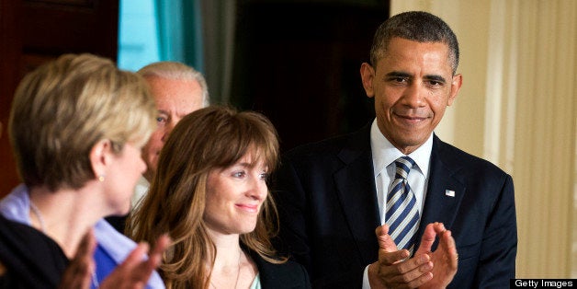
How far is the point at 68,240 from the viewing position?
3.49 m

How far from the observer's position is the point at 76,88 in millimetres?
3379

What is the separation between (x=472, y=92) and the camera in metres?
9.17

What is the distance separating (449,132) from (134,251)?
6.27m

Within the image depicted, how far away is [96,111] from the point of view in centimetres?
337

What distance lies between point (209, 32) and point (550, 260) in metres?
2.60

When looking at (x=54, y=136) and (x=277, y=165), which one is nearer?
(x=54, y=136)

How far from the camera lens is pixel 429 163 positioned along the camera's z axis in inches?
230

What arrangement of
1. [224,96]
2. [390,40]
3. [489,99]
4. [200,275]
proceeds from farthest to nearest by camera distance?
[224,96] > [489,99] > [390,40] > [200,275]

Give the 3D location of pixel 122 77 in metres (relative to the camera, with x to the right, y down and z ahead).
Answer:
(-0.30, -0.12, 3.51)

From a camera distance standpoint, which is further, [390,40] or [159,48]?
[159,48]

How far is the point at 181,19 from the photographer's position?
10352 millimetres

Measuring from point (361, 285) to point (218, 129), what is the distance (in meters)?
0.68

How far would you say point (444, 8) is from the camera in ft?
29.7

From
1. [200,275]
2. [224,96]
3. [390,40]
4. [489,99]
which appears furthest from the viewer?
[224,96]

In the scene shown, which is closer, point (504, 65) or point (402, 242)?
point (402, 242)

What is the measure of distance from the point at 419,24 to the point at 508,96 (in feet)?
11.2

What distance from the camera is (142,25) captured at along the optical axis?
395 inches

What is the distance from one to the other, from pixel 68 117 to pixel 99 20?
5511 millimetres

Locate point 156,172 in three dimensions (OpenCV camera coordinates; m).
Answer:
(-0.36, 0.08, 5.20)

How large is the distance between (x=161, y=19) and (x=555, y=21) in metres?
2.22

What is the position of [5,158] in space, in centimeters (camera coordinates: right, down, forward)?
(-121, 6, 820)

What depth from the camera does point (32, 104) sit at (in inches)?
133
